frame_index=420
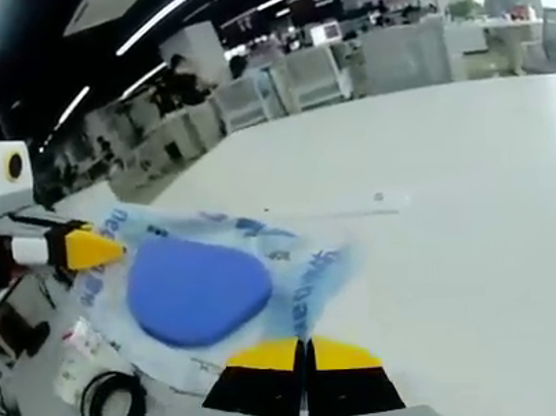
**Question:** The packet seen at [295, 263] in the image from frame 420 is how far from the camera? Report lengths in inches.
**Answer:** About 6.9 inches

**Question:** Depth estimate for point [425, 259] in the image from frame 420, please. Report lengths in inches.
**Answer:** About 11.1 inches

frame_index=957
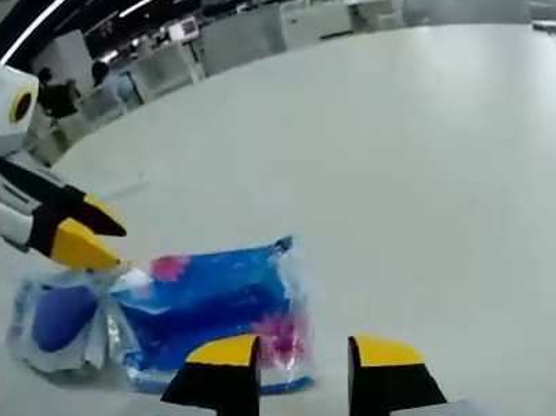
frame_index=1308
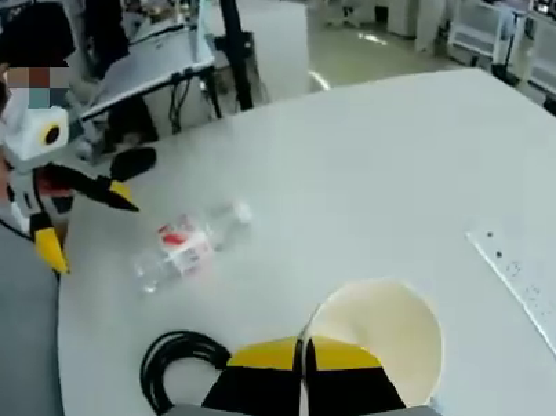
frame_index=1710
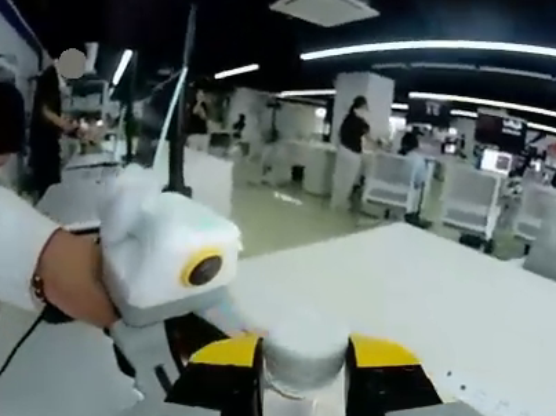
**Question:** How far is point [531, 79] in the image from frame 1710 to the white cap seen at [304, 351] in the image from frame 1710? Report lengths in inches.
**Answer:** About 239.8 inches

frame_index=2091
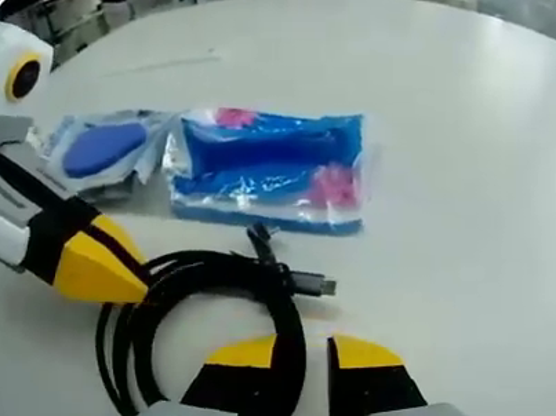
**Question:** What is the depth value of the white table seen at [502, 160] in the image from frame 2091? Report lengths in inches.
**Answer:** About 7.4 inches

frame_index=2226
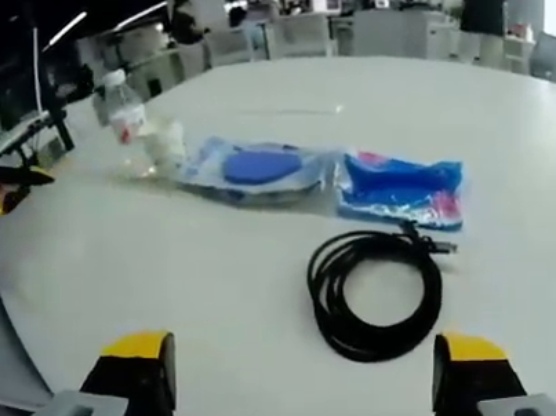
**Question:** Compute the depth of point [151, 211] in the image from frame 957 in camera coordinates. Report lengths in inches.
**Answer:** About 12.5 inches

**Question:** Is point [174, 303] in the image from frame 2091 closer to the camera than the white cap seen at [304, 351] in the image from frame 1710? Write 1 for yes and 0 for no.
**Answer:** 0

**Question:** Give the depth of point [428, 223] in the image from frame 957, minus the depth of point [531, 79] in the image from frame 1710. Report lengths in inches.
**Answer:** -125.8 inches

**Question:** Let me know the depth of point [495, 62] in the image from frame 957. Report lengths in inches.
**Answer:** About 14.6 inches

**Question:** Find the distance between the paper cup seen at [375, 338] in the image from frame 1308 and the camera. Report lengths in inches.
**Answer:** About 4.8 inches

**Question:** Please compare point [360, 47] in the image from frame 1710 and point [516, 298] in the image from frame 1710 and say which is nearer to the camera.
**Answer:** Point [516, 298] in the image from frame 1710

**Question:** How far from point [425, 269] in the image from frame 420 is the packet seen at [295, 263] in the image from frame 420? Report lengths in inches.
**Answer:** About 6.9 inches

